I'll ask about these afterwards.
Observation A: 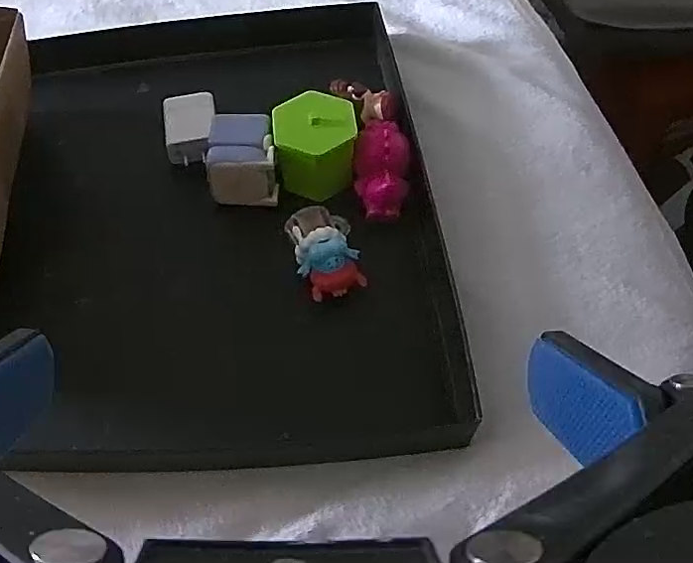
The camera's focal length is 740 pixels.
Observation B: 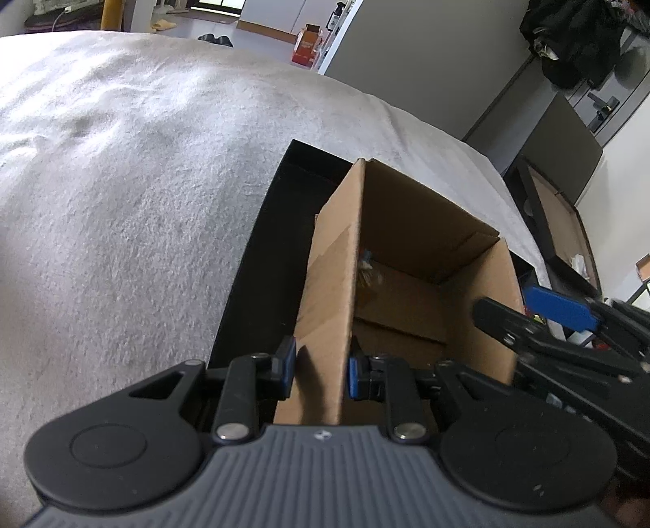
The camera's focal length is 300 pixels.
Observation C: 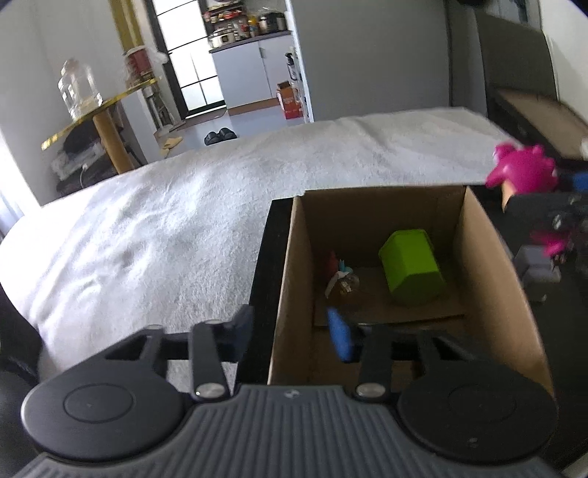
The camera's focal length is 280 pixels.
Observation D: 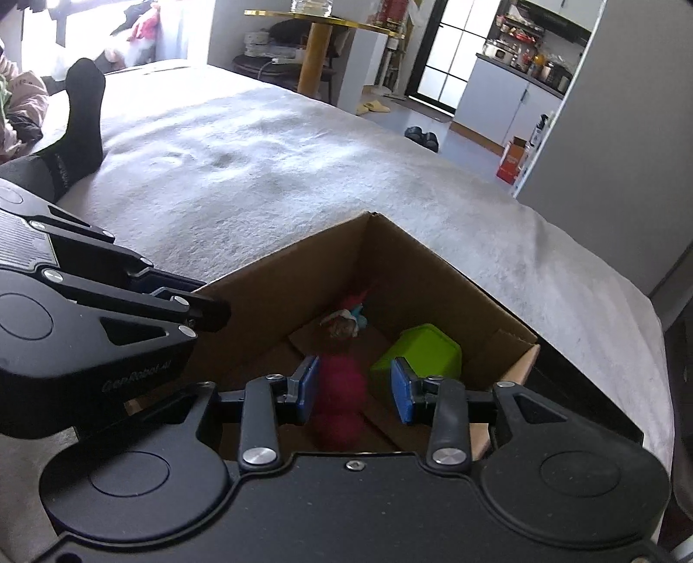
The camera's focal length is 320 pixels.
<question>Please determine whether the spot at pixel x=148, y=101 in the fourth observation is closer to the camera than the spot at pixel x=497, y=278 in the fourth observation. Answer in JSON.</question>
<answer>{"answer": false}</answer>
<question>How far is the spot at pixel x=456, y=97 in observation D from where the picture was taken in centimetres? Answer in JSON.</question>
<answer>{"answer_cm": 274.5}</answer>
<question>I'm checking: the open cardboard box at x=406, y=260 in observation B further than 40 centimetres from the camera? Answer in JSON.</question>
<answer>{"answer": false}</answer>
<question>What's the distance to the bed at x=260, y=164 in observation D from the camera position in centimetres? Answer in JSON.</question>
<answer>{"answer_cm": 45.3}</answer>
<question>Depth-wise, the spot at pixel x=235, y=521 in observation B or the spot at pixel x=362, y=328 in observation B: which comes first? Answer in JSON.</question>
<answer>{"answer": "spot at pixel x=235, y=521 in observation B"}</answer>
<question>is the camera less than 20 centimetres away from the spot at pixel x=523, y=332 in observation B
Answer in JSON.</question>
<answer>{"answer": true}</answer>
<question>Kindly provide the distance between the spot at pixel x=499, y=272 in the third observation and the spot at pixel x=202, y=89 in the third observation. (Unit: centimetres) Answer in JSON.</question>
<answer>{"answer_cm": 345.5}</answer>
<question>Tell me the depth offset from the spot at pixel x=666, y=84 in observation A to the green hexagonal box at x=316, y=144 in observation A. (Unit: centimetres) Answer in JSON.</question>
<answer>{"answer_cm": -29.4}</answer>
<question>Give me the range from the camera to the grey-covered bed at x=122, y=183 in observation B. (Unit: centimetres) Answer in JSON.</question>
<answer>{"answer_cm": 22.9}</answer>
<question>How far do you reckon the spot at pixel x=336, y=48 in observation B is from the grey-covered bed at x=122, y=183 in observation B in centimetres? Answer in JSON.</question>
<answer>{"answer_cm": 147.9}</answer>
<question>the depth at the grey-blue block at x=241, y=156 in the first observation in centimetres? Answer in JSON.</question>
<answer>{"answer_cm": 45.1}</answer>
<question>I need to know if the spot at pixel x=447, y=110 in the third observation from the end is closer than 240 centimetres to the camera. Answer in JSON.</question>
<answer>{"answer": true}</answer>
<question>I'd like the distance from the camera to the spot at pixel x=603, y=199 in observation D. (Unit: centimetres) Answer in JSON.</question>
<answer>{"answer_cm": 115.4}</answer>
